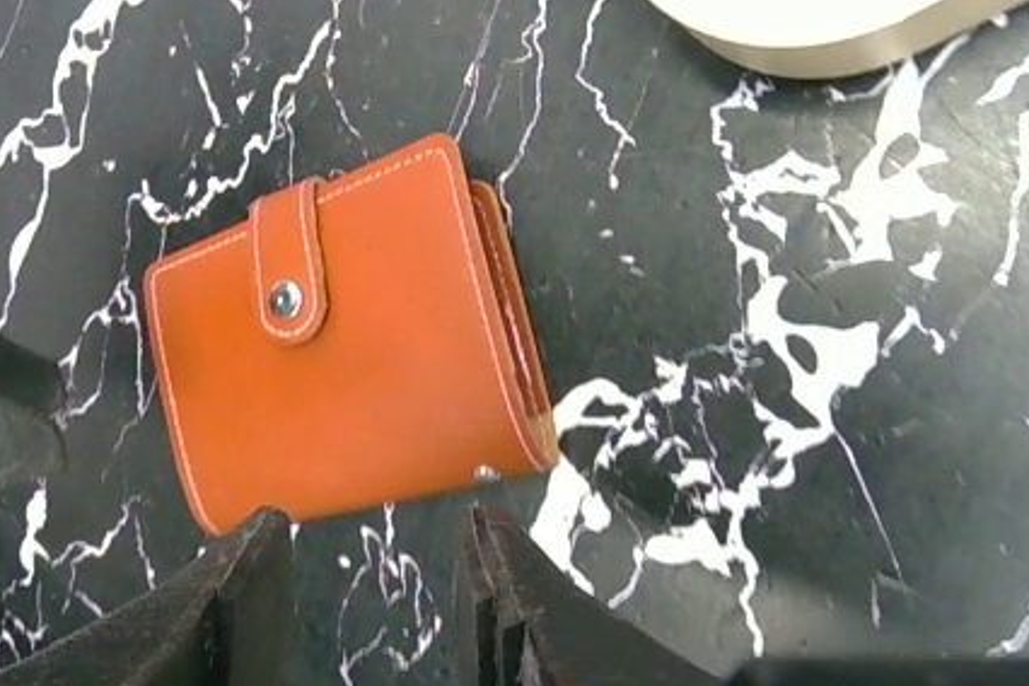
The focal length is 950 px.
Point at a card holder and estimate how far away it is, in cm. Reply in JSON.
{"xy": [349, 351], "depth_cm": 23.2}
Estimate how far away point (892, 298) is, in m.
0.191
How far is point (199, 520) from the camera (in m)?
0.265
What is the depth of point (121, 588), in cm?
30.3
